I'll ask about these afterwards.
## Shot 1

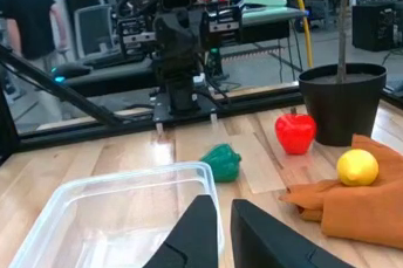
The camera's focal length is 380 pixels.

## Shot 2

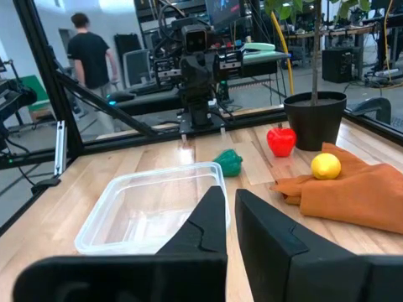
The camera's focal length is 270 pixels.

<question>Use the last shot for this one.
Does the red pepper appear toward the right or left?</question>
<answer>Right</answer>
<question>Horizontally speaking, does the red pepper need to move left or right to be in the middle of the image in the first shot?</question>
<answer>Left</answer>
